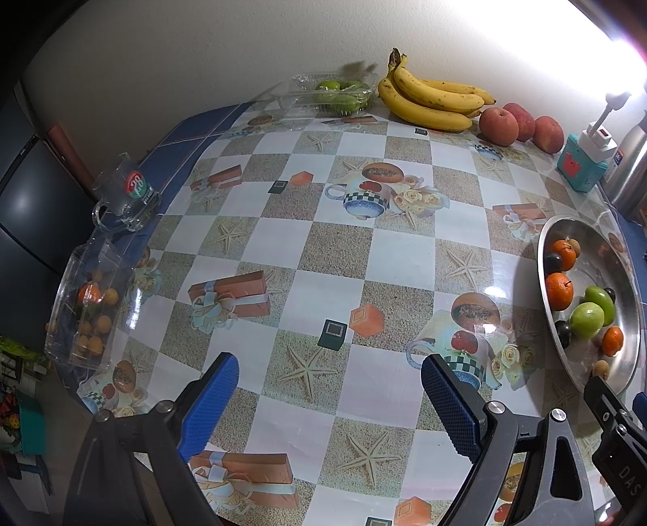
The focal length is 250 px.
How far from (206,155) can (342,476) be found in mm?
492

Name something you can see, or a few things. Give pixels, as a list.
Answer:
- glass mug (125,194)

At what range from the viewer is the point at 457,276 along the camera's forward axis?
21.8 cm

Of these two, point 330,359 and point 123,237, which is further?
point 123,237

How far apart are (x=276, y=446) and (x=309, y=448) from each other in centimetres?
2.8

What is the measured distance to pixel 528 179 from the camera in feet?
0.862

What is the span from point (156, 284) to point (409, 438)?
323mm

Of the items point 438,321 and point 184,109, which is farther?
point 184,109

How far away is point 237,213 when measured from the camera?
28.9cm

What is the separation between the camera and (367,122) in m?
0.348

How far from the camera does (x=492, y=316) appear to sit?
0.644ft

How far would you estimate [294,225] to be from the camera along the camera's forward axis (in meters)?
0.268

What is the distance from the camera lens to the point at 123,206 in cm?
27.4

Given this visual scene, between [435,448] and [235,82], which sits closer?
[435,448]

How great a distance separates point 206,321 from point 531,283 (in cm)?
34.6

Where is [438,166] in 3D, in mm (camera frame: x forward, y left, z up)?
(284, -150, 160)

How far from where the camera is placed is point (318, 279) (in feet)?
0.770

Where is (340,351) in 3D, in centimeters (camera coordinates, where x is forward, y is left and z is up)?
(20.2, -1.0, -5.5)
